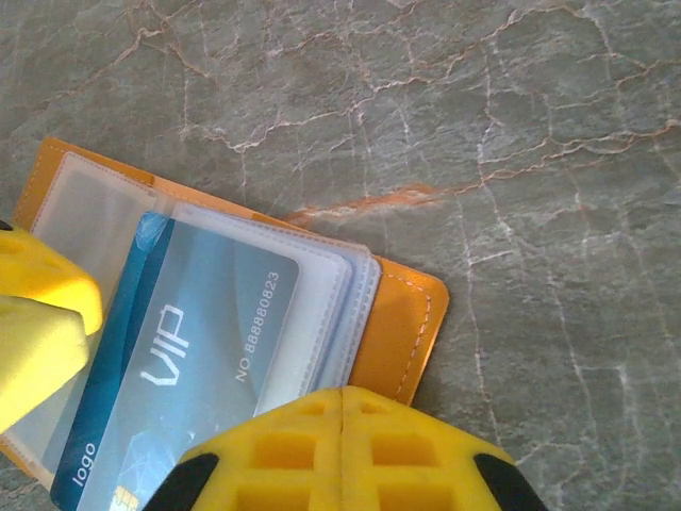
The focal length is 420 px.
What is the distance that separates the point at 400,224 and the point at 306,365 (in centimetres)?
4.1

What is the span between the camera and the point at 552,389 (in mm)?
84

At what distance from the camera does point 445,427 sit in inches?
2.84

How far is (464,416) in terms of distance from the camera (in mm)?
89

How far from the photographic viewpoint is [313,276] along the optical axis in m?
0.10

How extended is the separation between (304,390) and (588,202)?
0.241 ft

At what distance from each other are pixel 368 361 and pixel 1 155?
0.19 meters

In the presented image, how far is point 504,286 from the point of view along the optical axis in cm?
9.1

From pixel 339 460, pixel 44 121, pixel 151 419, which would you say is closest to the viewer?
pixel 339 460

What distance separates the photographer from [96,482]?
109 mm

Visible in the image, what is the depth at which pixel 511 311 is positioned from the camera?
0.293 feet

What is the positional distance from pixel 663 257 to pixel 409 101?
6.7cm

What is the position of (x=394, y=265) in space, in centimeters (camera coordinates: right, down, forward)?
(1.2, 0.3, 9.9)

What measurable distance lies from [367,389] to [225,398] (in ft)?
0.11

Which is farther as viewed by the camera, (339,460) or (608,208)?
(608,208)

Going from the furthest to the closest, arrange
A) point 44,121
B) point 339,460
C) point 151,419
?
point 44,121 → point 151,419 → point 339,460

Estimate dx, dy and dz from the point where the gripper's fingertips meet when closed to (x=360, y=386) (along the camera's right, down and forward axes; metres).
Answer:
(0.003, -0.004, 0.002)

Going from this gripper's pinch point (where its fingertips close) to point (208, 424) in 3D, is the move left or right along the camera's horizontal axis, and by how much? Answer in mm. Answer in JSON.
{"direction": "left", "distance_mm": 33}

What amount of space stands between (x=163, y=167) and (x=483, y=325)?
113 mm

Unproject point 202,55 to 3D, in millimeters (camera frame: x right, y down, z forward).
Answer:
(-49, -68, 143)

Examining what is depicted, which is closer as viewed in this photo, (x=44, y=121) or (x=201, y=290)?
(x=201, y=290)

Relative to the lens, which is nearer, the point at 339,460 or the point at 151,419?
the point at 339,460

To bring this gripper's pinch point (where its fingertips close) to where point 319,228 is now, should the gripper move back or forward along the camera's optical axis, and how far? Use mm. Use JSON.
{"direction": "forward", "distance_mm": 19}

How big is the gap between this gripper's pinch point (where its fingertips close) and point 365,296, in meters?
0.03

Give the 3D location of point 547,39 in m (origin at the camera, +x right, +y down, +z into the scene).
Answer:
(0.048, -0.050, 0.097)

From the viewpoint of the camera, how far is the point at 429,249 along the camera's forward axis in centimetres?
9.9

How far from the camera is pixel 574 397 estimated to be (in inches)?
3.22
